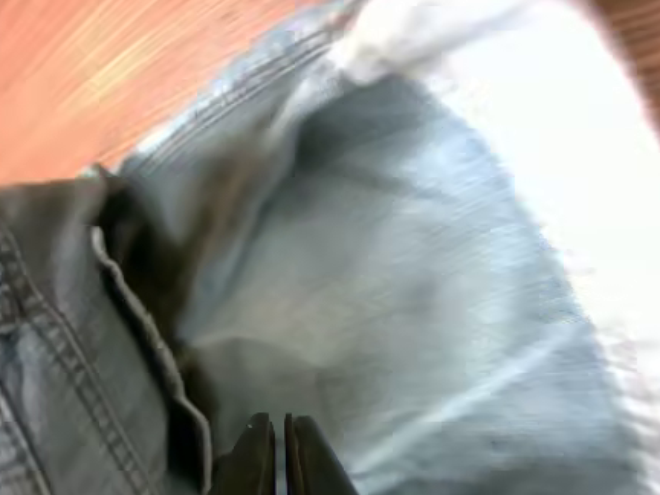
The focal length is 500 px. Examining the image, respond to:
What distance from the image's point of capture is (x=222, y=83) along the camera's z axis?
0.648 ft

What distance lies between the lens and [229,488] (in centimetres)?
6.2

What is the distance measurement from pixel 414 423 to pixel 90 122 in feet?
0.79

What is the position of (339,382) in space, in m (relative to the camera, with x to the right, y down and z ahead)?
(0.004, 0.060, 0.219)

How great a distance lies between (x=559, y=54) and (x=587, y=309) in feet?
0.24

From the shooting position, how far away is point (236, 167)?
0.21 meters

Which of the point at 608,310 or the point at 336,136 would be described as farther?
the point at 336,136

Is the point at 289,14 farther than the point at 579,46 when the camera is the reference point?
Yes

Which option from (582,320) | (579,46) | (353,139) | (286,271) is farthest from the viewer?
(286,271)

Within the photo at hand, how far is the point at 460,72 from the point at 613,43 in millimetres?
39

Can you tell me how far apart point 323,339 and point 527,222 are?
0.327 ft

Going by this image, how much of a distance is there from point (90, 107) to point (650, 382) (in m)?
0.29

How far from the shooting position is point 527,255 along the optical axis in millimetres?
161

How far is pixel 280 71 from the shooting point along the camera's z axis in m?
0.18

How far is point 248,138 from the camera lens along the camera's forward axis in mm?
199

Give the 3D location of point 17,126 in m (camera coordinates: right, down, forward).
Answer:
(-0.223, -0.087, 0.336)

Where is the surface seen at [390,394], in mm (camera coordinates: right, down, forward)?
(24, 61, 206)

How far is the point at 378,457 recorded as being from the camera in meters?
0.22

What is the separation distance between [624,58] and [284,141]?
0.361ft

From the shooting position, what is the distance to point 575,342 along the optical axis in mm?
160

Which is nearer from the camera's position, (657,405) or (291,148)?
(657,405)

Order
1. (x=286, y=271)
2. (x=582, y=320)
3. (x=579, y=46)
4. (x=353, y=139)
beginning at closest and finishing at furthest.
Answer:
(x=579, y=46), (x=582, y=320), (x=353, y=139), (x=286, y=271)

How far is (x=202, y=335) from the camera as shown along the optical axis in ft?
0.83
